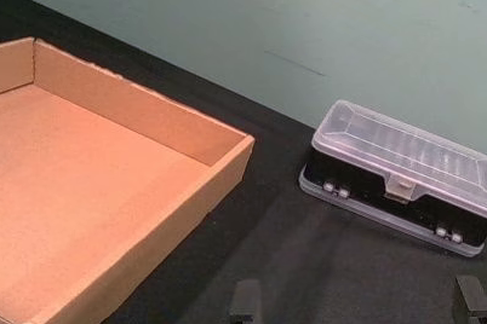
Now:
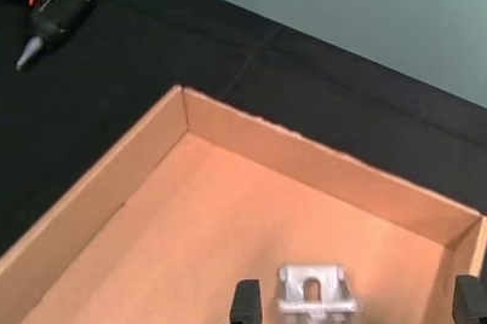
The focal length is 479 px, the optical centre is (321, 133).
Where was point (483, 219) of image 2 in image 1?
[247, 137]
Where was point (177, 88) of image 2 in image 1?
[29, 38]
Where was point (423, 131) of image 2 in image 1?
[231, 118]
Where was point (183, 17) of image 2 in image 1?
[55, 29]
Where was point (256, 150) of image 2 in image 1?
[86, 95]
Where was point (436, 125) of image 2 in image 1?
[244, 117]
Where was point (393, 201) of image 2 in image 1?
[186, 132]
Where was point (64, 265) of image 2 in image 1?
out of view
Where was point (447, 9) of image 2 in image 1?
[293, 92]
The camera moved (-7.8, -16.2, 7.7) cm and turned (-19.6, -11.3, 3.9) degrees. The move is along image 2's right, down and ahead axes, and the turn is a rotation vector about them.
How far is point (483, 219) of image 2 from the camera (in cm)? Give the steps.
Match in image 1: (247, 137)
Lens distortion: small
With the camera's turn undone = (247, 137) rotated by (19.6, 11.3, -3.9) degrees = (336, -30)
Disparity in y = -30 - 219 = -249 px
Pixels from centre = -30 - 133 = -163 px
Depth = (focal length * move down - pixels from centre * move ahead) / disparity = (479 * (-16.2) - (-163) * 7.7) / (-249) = (-7759.8 - (-1255.1)) / (-249) = -6504.7 / (-249) = 26.1 cm
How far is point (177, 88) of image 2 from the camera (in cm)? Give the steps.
Match in image 1: (29, 38)
Lens distortion: small
With the camera's turn undone = (29, 38) rotated by (19.6, 11.3, -3.9) degrees = (109, -114)
Disparity in y = -114 - 88 = -202 px
Pixels from centre = -114 - 133 = -247 px
Depth = (focal length * move down - pixels from centre * move ahead) / disparity = (479 * (-16.2) - (-247) * 7.7) / (-202) = (-7759.8 - (-1901.9)) / (-202) = -5857.9 / (-202) = 29.0 cm
